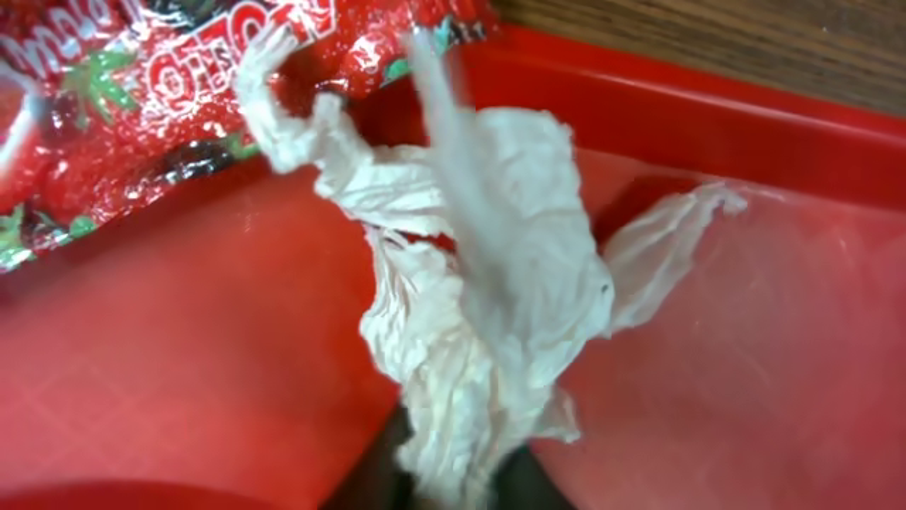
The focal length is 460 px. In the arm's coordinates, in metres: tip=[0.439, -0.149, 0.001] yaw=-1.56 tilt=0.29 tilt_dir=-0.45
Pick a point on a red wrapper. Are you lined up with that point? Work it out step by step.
Red wrapper: at (121, 119)
Spot straight below the gripper: (449, 418)
Offset right in the picture: about -0.051 m
Offset up in the picture: about 0.059 m
Picture right, in the arm's axes = (cos(yaw), sin(yaw)) = (cos(-1.56), sin(-1.56)) = (0.011, -1.000)
Picture up, in the arm's axes = (-sin(yaw), cos(yaw)) = (1.000, 0.011)
Move = offset right * picture right + offset up * picture up = -0.051 * (0.011, -1.000) + 0.059 * (1.000, 0.011) = (0.058, 0.052) m
Target = tip + move = (0.439, -0.149) + (0.058, 0.052) = (0.497, -0.097) m
Length of the move = sqrt(0.058^2 + 0.052^2) = 0.078 m
Lined up (within 0.02 m)? 0.078 >= 0.02, so no
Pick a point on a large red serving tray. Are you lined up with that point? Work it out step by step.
Large red serving tray: at (196, 397)
Spot straight below the gripper: (449, 418)
Offset right in the picture: about -0.051 m
Offset up in the picture: about 0.005 m
Picture right, in the arm's axes = (cos(yaw), sin(yaw)) = (cos(-1.56), sin(-1.56)) = (0.011, -1.000)
Picture up, in the arm's axes = (-sin(yaw), cos(yaw)) = (1.000, 0.011)
Move = offset right * picture right + offset up * picture up = -0.051 * (0.011, -1.000) + 0.005 * (1.000, 0.011) = (0.004, 0.051) m
Target = tip + move = (0.439, -0.149) + (0.004, 0.051) = (0.443, -0.098) m
Length of the move = sqrt(0.004^2 + 0.051^2) = 0.051 m
Lined up (within 0.02 m)? 0.051 >= 0.02, so no
